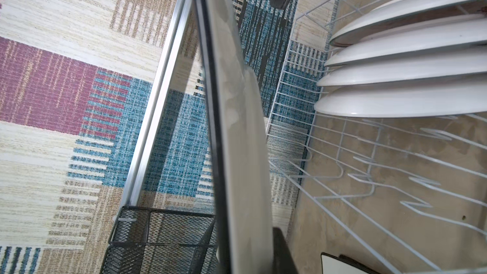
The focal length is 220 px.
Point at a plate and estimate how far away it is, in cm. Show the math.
Pixel: (445, 96)
Opposite edges: (426, 79), (429, 116)
Apparent size = √((429 − 426)² + (116 − 79)²) = 37 px
Actual size ≈ 2.9 cm
Depth = focal length × actual size / apparent size = 220 × 2.9 / 37 = 17.2 cm
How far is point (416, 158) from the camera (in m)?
0.308
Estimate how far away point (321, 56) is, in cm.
61.3
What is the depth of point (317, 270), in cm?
43.0
